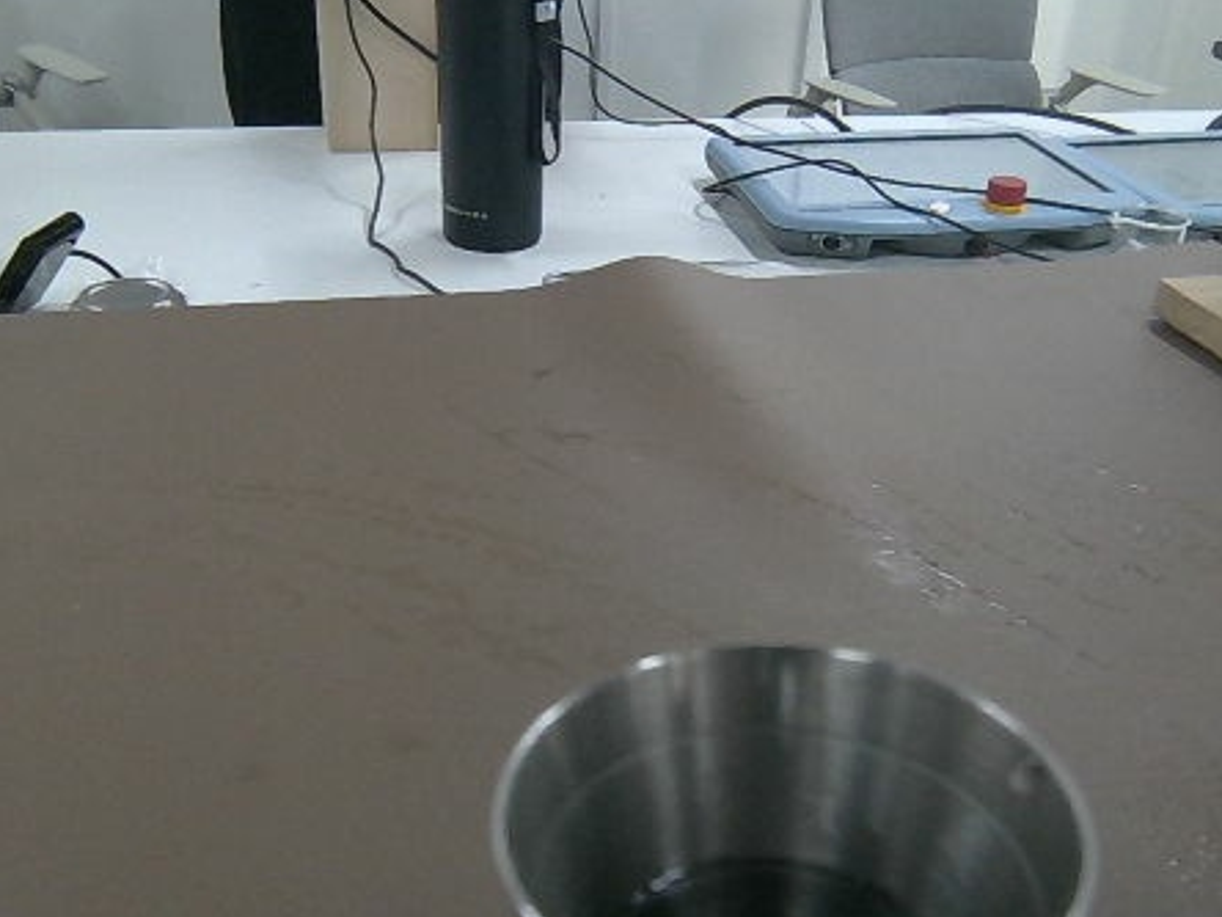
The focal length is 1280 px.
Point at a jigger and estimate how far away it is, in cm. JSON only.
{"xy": [796, 868], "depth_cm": 20.3}
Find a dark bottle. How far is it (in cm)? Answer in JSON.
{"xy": [491, 75], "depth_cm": 83.2}
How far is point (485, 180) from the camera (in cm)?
86.6
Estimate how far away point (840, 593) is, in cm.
36.0
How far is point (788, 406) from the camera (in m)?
0.46
